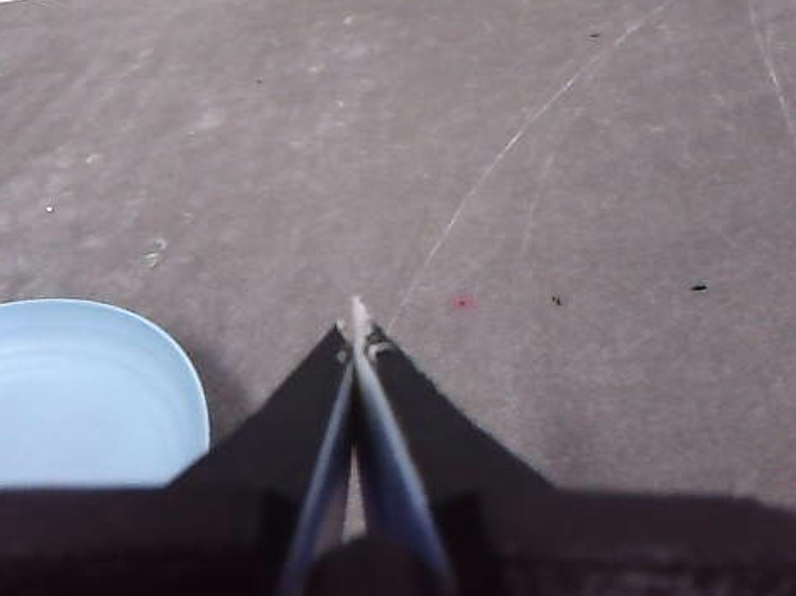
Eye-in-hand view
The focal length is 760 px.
<question>Compute the depth of the plate at (56, 392) in camera coordinates. No need to be exact.</question>
<answer>304 mm</answer>
<question>alignment move for the plate at (56, 392)? No need to be exact.</question>
<answer>119 mm left, then 111 mm down</answer>
